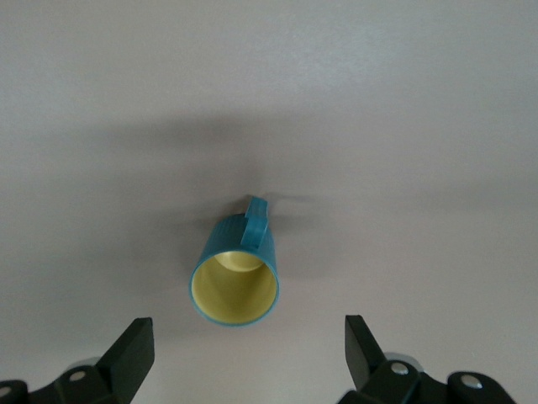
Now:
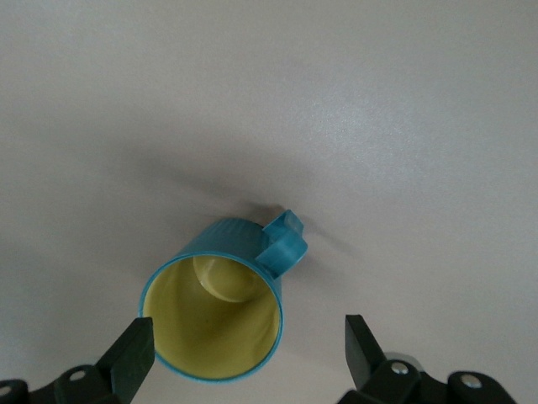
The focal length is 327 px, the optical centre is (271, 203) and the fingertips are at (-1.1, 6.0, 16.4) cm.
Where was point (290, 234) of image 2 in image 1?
[252, 218]
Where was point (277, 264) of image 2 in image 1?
[254, 240]
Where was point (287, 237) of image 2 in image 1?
[251, 221]
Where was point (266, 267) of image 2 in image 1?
[249, 245]
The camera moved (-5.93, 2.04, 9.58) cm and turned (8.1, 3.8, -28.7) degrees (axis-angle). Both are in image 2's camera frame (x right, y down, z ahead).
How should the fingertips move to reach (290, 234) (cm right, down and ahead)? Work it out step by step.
Match in image 1: (252, 218)
Lens distortion: small
With the camera's turn undone = (252, 218) rotated by (-8.1, -3.8, 28.7) degrees = (214, 247)
Shift in x = 214 - 290 = -76 px
Pixels from centre = 214 - 271 = -57 px
Depth = (focal length * move right - pixels from centre * move ahead) / shift = (327 * (-5.93) - (-57) * 9.58) / (-76) = (-1939.11 - (-546.06)) / (-76) = -1393.05 / (-76) = 18.3 cm
Right of the camera = (x - centre x) * depth / focal length = (290 - 271) * 18.3 / 327 = 1.1 cm
Down from the camera = (y - centre y) * depth / focal length = (234 - 203) * 18.3 / 327 = 1.7 cm
From the fingertips = (right, down, depth) - fingertips = (1.1, 1.7, 18.3) - (-1.1, 6.0, 16.4) = (2.2, -4.3, 1.9) cm
Between the fingers? no
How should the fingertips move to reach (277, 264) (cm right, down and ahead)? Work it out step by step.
Match in image 1: (254, 240)
Lens distortion: small
With the camera's turn undone = (254, 240) rotated by (-8.1, -3.8, 28.7) degrees = (205, 268)
Shift in x = 205 - 277 = -72 px
Pixels from centre = 205 - 271 = -66 px
Depth = (focal length * move right - pixels from centre * move ahead) / shift = (327 * (-5.93) - (-66) * 9.58) / (-72) = (-1939.11 - (-632.28)) / (-72) = -1306.83 / (-72) = 18.2 cm
Right of the camera = (x - centre x) * depth / focal length = (277 - 271) * 18.2 / 327 = 0.3 cm
Down from the camera = (y - centre y) * depth / focal length = (264 - 203) * 18.2 / 327 = 3.4 cm
From the fingertips = (right, down, depth) - fingertips = (0.3, 3.4, 18.2) - (-1.1, 6.0, 16.4) = (1.4, -2.6, 1.8) cm
Between the fingers? no
